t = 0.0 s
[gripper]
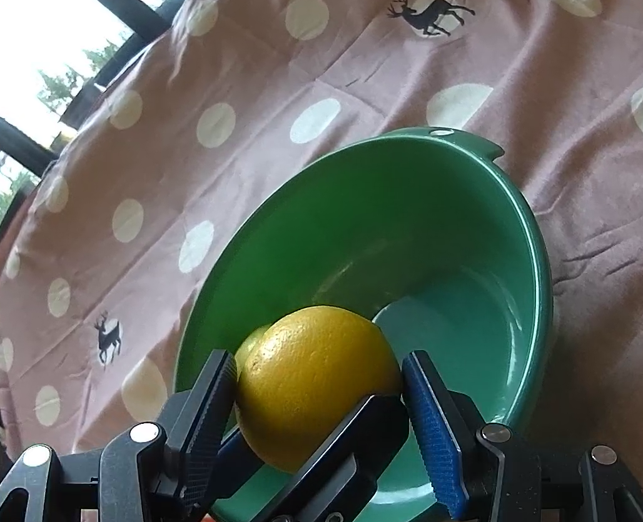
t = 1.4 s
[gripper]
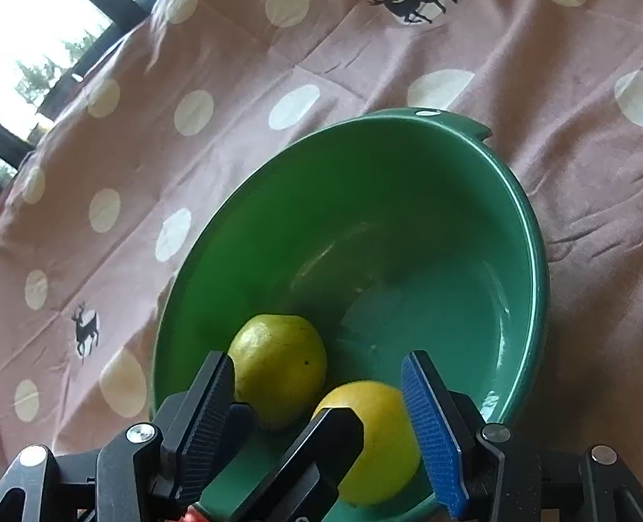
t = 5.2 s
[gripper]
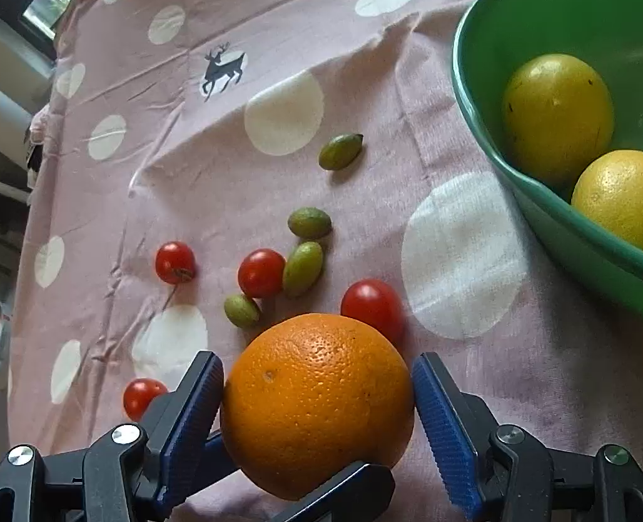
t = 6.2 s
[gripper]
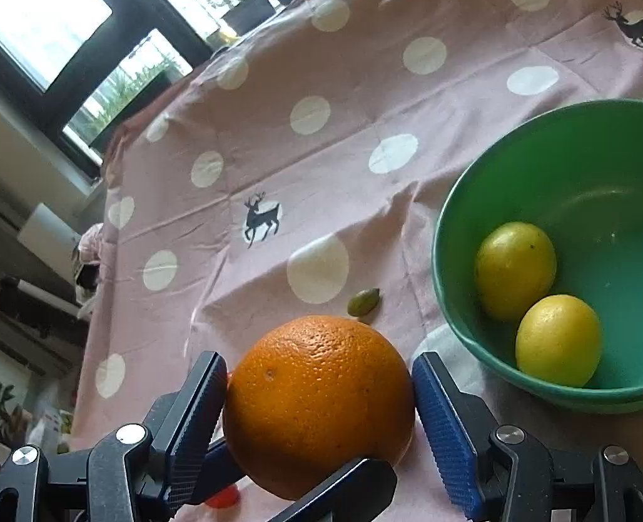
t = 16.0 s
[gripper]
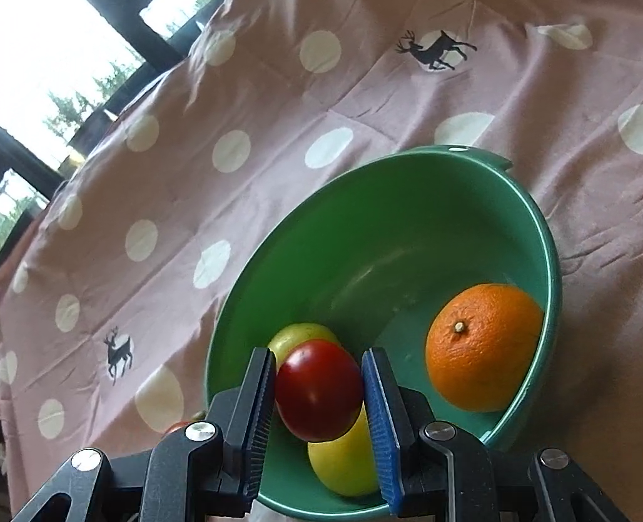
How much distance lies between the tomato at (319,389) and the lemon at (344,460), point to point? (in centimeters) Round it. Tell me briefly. Estimated: 9 centimeters.
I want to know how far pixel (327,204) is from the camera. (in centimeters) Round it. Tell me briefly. That's 26 centimeters.
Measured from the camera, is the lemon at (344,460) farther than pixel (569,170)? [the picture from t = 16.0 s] no
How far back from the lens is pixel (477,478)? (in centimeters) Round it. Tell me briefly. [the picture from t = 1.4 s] 7 centimeters or so.
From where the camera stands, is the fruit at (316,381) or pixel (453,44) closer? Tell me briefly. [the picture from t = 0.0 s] That's the fruit at (316,381).
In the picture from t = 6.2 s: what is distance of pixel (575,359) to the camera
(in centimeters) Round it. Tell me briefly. Its depth is about 16 centimeters.
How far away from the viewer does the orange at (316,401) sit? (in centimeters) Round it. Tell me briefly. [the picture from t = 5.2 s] 10 centimeters or so.
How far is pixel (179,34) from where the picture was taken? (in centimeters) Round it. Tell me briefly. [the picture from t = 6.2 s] The depth is 106 centimeters.
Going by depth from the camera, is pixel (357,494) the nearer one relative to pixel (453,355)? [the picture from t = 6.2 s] yes
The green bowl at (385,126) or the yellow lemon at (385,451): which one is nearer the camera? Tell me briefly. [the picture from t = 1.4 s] The yellow lemon is nearer the lens.
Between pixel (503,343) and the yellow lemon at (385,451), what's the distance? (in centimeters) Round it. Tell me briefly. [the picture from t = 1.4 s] approx 7 centimeters
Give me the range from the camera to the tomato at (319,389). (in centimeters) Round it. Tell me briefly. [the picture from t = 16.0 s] About 10 centimeters.
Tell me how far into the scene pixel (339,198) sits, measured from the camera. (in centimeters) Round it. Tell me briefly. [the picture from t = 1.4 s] Around 23 centimeters.
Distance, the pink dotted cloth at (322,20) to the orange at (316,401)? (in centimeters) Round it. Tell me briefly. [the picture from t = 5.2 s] Somewhere around 38 centimeters.
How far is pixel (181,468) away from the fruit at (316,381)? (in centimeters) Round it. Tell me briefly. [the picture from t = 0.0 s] roughly 4 centimeters
